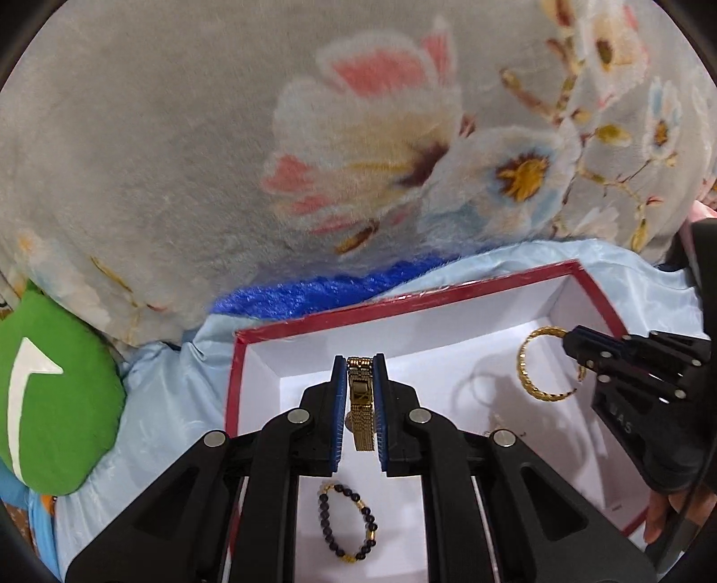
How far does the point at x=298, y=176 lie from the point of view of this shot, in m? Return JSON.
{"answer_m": 0.213}
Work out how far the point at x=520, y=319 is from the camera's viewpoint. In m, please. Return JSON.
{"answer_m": 0.261}
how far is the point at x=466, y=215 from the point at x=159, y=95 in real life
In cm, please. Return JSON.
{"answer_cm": 31.5}
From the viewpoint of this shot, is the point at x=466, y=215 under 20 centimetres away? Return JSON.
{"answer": false}
